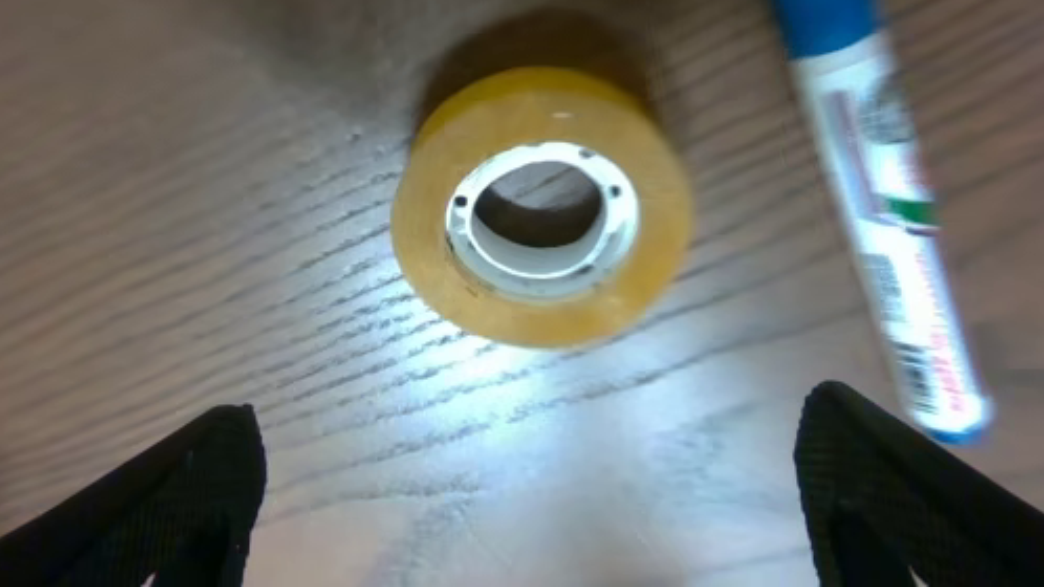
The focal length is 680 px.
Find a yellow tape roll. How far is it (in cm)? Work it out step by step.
Location: (533, 296)
Edges: (409, 164), (681, 254)
Size in the image = √((681 − 409)² + (254 − 164)²) = 287 px
Physical size ≈ 5.5 cm
Distance from the camera = focal length × physical size ÷ size in the image = 680 × 5.5 ÷ 287 = 13.0 cm
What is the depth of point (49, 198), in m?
0.15
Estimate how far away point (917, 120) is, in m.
0.14
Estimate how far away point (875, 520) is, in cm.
7.4
